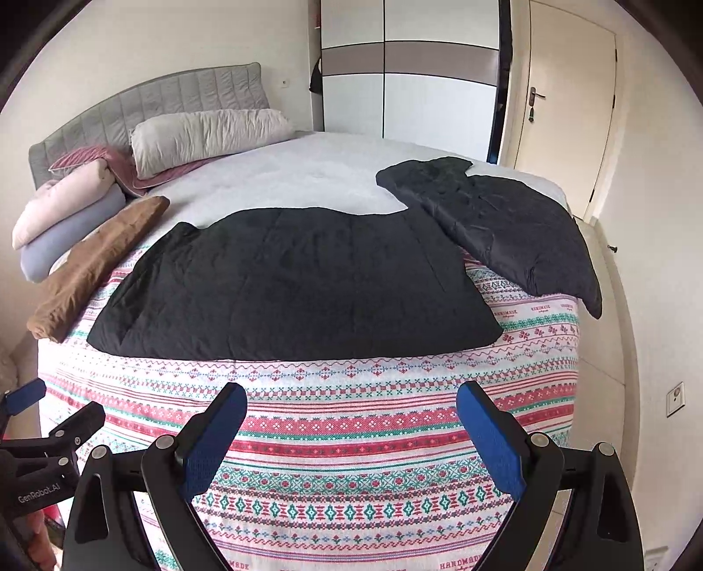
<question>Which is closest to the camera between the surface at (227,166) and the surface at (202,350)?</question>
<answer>surface at (202,350)</answer>
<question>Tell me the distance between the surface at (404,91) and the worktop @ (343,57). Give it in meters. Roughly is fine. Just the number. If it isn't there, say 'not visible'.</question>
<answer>not visible</answer>
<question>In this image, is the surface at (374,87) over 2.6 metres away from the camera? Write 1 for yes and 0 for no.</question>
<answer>0</answer>
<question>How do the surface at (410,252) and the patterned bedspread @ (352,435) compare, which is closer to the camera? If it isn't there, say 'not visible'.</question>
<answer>patterned bedspread @ (352,435)</answer>
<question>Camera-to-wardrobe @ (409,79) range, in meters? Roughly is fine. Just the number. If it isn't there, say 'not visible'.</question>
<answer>1.48</answer>
